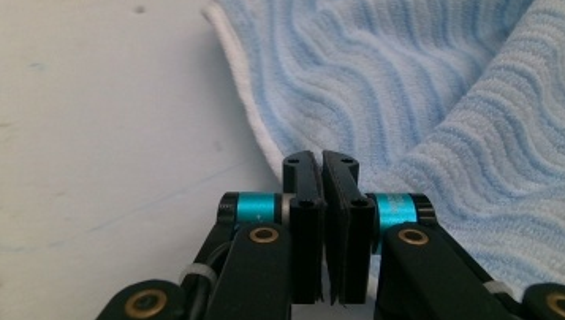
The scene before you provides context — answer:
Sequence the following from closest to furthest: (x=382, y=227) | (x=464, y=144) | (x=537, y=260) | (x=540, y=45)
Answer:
(x=382, y=227) → (x=537, y=260) → (x=464, y=144) → (x=540, y=45)

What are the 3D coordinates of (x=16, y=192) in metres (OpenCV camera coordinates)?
(-0.097, 0.012, 0.124)

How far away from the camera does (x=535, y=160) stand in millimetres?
131

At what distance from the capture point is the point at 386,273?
71 millimetres

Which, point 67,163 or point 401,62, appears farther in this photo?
point 401,62

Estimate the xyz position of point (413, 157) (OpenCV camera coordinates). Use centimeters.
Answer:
(4.8, -0.1, 12.4)

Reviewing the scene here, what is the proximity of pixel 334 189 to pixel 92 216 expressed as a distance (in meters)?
0.089

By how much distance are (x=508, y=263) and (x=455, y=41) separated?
0.120 meters

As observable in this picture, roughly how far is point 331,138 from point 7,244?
0.117 m

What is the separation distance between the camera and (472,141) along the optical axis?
12.4cm

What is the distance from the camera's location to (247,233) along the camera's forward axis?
0.233ft

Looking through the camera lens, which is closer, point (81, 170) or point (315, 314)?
point (315, 314)

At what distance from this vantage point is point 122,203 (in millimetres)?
124

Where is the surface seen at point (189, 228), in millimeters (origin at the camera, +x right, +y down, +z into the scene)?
(-33, 24, 120)

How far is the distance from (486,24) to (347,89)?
91 millimetres

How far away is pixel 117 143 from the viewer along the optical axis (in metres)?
0.138

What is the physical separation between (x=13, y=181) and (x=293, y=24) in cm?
13.6

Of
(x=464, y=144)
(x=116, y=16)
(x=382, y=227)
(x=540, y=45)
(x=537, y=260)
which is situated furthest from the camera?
(x=116, y=16)

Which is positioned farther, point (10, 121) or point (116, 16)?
point (116, 16)

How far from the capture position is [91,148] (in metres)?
0.136

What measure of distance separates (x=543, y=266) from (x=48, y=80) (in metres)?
0.202

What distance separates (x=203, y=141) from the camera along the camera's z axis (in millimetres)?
141

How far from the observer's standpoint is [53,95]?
0.492 feet
